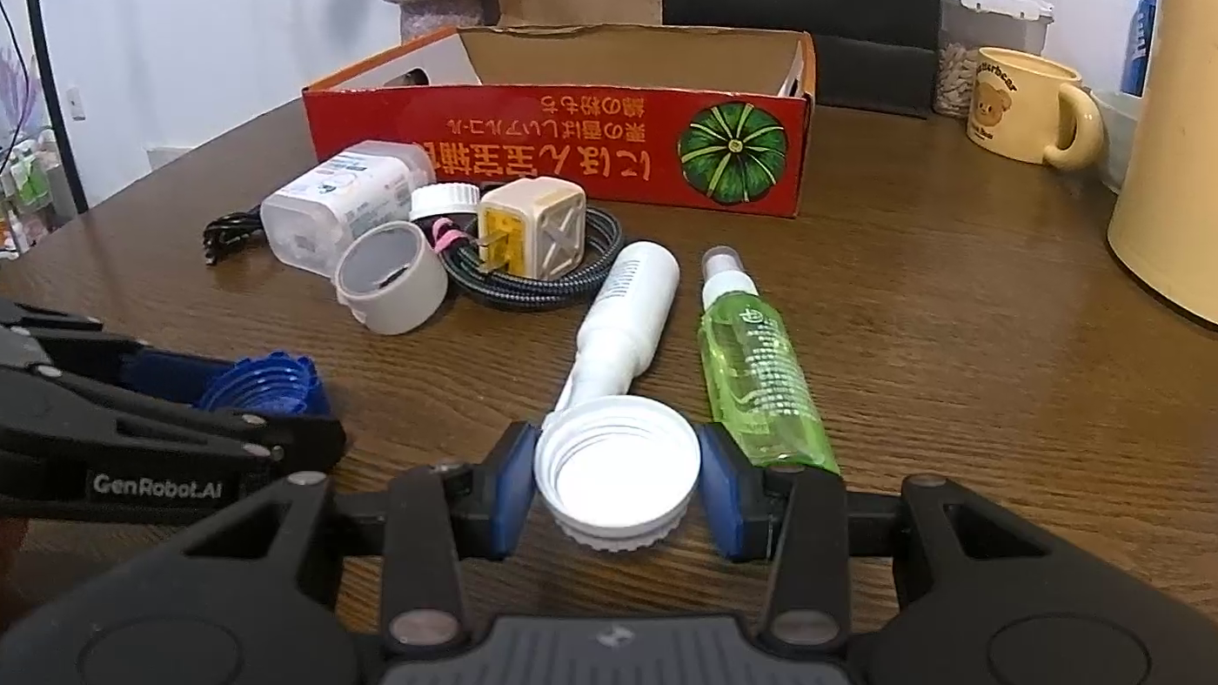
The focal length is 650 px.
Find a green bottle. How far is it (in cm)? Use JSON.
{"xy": [758, 392], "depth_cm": 19.3}
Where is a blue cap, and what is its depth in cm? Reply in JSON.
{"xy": [275, 385], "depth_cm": 21.5}
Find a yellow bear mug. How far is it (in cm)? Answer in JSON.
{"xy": [1033, 113], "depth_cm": 43.2}
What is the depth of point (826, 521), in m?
0.079
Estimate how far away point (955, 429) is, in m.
0.214
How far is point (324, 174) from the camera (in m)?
0.335
